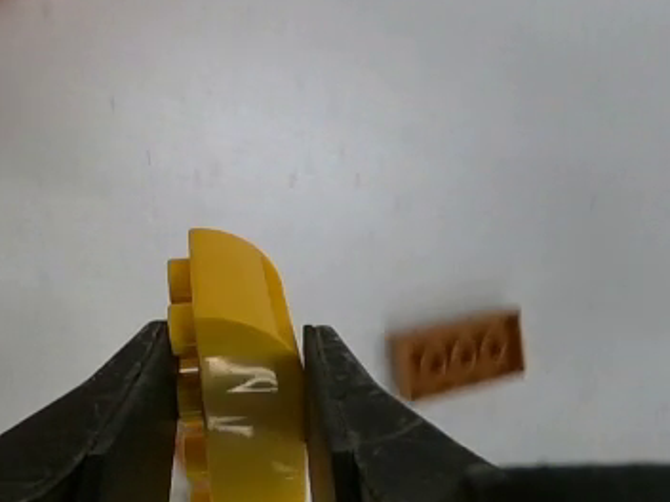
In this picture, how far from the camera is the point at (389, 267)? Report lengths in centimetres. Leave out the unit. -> 34.1
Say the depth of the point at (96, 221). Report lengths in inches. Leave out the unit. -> 11.3
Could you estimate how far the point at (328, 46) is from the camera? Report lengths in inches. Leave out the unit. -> 12.7
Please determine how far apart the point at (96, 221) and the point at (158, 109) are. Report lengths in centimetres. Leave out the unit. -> 5.2
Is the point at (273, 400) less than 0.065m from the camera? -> nope
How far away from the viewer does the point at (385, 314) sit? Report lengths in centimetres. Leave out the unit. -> 34.1
